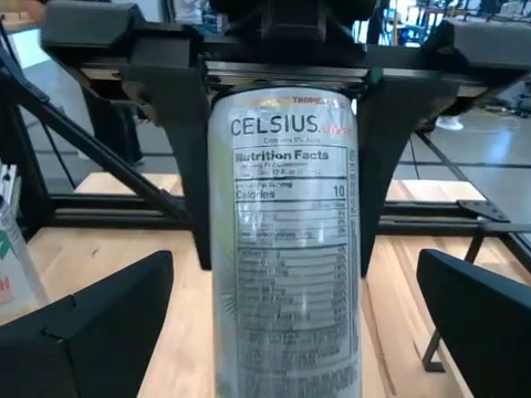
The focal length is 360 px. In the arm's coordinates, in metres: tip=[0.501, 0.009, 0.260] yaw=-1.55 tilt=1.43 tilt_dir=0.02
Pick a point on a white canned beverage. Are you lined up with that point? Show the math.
White canned beverage: pixel (284, 210)
Going straight down, the gripper lands at: (297, 287)
Offset right in the image ~ -0.005 m
Offset up in the image ~ 0.013 m
Image right, in the arm's axes = (cos(yaw), sin(yaw)) = (cos(-1.55), sin(-1.55)) = (0.021, -1.000)
Image up, in the arm's axes = (-sin(yaw), cos(yaw)) = (1.000, 0.021)
Move = offset right * image right + offset up * image up = -0.005 * (0.021, -1.000) + 0.013 * (1.000, 0.021) = (0.013, 0.005) m
New position = tip + move = (0.501, 0.009) + (0.013, 0.005) = (0.514, 0.014) m
Distance to move = sqrt(0.013**2 + 0.005**2) = 0.014 m
Lined up (within 0.02 m)? 0.014 < 0.02, so yes
